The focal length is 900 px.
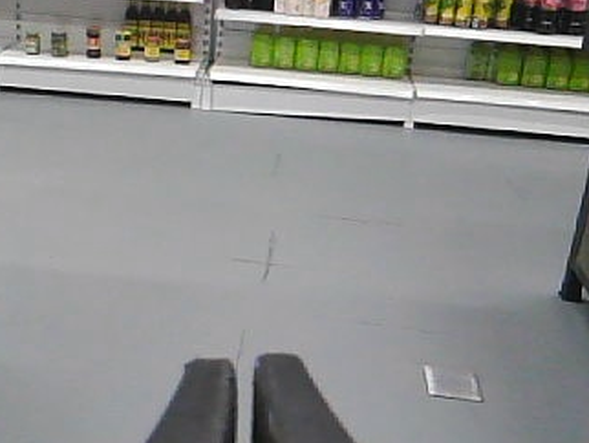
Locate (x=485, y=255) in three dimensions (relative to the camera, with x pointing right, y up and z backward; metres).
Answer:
(0.555, -0.098, -2.695)

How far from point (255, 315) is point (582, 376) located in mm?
753

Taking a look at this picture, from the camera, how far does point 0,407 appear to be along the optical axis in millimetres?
1746

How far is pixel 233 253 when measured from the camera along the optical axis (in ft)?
8.322

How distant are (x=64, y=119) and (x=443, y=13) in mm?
1666

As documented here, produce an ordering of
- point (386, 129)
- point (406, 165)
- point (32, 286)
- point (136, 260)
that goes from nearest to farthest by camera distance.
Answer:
point (32, 286) → point (136, 260) → point (406, 165) → point (386, 129)

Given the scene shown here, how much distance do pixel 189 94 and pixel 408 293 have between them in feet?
6.032

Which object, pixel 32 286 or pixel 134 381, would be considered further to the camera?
pixel 32 286

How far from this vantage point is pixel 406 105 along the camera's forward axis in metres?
3.895

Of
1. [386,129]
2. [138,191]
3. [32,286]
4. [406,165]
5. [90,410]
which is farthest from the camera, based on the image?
[386,129]

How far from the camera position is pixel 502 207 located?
3.094m

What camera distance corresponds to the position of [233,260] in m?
2.485

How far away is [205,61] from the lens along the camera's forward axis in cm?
407.1

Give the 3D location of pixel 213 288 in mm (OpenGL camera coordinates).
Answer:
(-209, -172, -2319)

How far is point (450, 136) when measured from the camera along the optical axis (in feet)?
12.625

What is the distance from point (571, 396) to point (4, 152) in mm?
2080

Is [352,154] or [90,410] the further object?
[352,154]

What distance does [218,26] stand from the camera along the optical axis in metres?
4.098

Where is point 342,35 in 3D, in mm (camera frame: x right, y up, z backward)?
(213, 824, -4021)

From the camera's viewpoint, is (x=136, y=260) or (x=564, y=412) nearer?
(x=564, y=412)

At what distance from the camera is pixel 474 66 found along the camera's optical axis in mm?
4111

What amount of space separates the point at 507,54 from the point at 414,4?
1.543 feet

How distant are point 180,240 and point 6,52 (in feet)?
6.052
